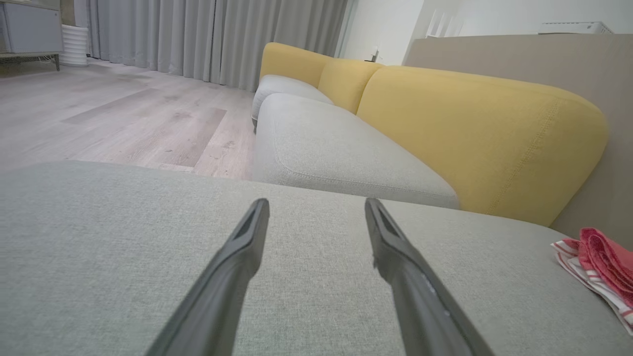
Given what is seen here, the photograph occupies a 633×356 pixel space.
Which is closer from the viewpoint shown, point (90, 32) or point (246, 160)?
point (246, 160)

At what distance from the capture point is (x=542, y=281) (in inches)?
11.80

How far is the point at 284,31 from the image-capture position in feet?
10.266

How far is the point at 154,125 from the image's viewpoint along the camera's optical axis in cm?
143.1

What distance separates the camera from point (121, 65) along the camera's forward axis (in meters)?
2.774

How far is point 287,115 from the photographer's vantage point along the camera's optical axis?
900 millimetres

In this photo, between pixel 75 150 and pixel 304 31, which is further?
pixel 304 31

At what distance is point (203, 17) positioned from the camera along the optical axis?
2.857 meters

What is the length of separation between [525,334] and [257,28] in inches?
145.93

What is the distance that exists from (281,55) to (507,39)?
220.4 cm

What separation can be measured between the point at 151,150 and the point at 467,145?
52.71 inches

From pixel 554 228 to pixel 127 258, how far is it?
1.052 meters

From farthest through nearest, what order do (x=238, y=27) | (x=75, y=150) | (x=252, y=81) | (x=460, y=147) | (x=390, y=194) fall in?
(x=252, y=81) > (x=238, y=27) > (x=75, y=150) > (x=460, y=147) > (x=390, y=194)

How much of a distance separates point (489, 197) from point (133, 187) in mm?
803

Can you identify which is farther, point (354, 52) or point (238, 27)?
point (238, 27)

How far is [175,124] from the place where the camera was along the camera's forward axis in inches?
59.82

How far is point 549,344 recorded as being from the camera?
21.1cm

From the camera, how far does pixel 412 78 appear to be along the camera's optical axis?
1.098 m

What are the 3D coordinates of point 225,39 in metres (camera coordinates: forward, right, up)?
(3.028, -1.159, 1.906)

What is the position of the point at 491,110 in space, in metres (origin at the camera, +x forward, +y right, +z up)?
(0.689, 0.511, 0.228)

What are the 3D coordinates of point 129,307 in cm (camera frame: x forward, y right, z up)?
(15.8, -12.6, -8.1)

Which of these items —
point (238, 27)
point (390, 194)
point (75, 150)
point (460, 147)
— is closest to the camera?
point (390, 194)

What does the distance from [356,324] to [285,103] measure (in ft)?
3.590
